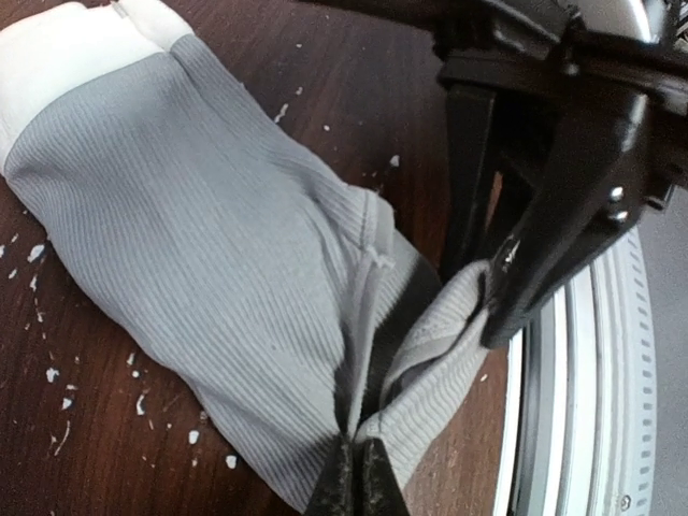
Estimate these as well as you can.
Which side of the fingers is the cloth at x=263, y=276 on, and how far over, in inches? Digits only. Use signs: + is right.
-1.0
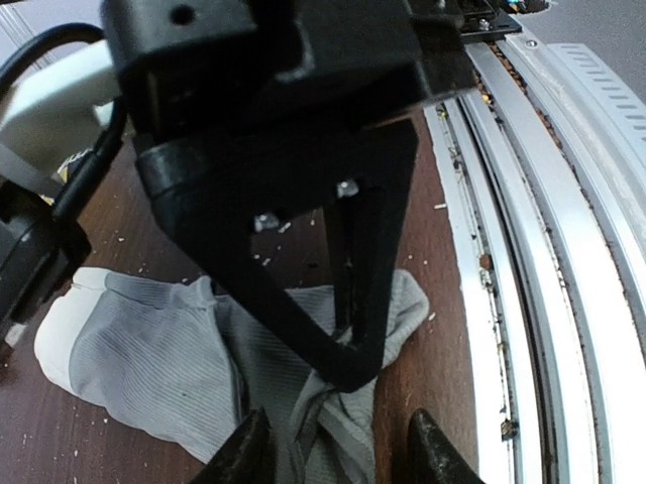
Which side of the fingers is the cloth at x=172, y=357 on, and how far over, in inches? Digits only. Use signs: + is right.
-2.8
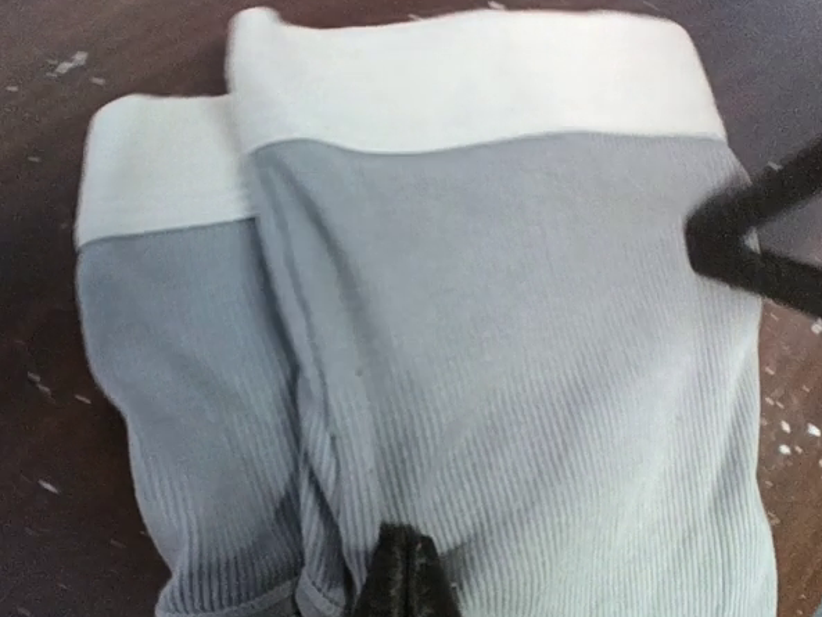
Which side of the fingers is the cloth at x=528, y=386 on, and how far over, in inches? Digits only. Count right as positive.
1.1
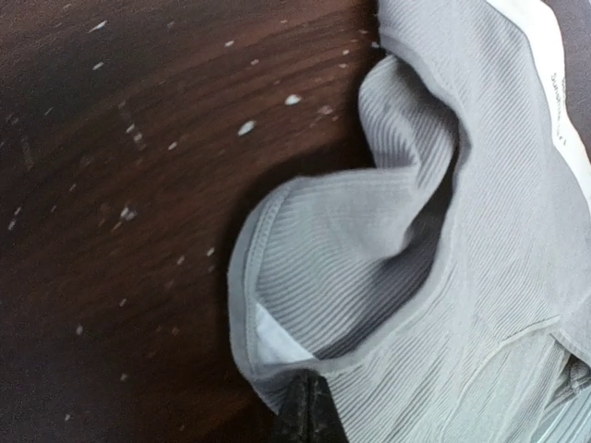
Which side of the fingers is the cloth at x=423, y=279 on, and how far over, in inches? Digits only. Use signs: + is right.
1.5
